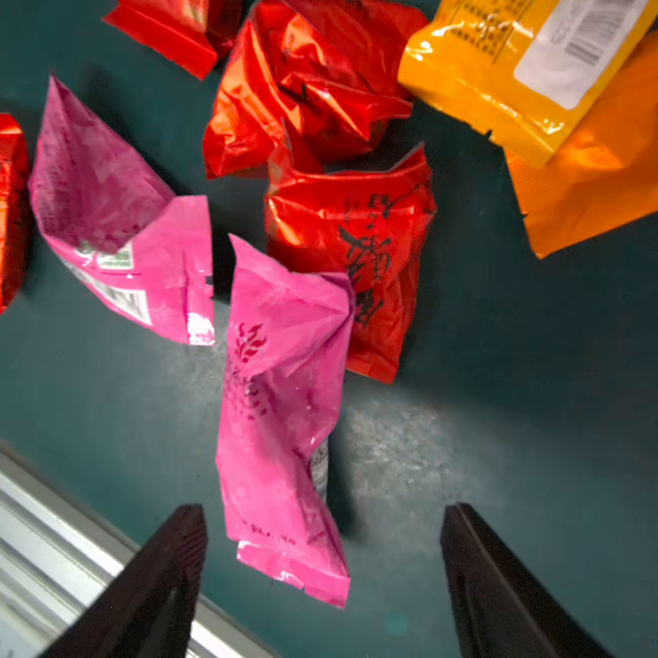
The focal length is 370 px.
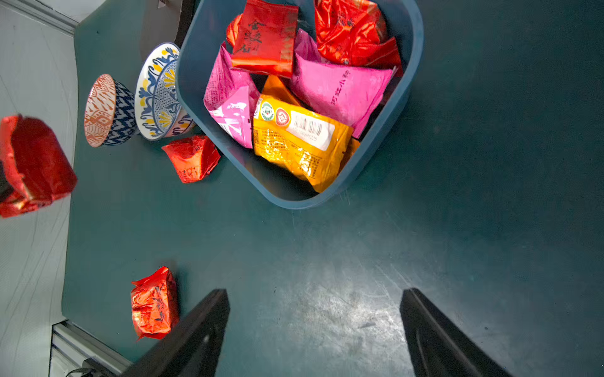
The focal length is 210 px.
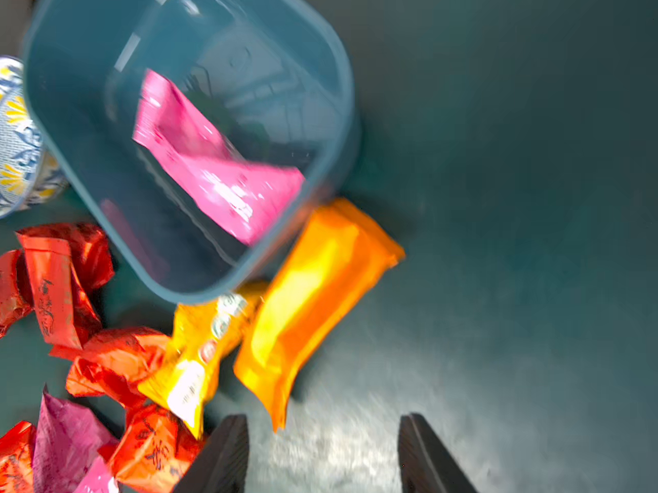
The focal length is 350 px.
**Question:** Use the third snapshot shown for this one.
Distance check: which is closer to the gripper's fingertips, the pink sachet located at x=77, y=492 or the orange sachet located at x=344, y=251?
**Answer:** the orange sachet

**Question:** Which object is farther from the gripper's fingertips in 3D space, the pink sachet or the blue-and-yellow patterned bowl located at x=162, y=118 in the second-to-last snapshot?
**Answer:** the blue-and-yellow patterned bowl

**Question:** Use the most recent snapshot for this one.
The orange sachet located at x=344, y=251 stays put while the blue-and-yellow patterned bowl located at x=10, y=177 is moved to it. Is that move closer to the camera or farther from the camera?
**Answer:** closer

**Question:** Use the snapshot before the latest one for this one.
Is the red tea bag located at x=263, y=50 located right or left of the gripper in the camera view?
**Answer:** left

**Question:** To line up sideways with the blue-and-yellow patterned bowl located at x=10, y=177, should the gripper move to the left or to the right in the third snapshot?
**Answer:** left

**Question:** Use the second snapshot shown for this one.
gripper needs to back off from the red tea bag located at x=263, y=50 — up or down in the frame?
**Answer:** down

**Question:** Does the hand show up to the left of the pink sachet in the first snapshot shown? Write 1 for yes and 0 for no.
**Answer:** 0

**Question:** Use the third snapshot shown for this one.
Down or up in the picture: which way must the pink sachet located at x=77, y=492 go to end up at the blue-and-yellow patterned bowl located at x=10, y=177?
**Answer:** up

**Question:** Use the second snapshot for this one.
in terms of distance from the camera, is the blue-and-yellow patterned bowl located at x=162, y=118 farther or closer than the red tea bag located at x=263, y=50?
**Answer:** farther

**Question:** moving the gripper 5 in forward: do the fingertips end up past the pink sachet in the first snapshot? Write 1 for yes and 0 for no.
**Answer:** 1

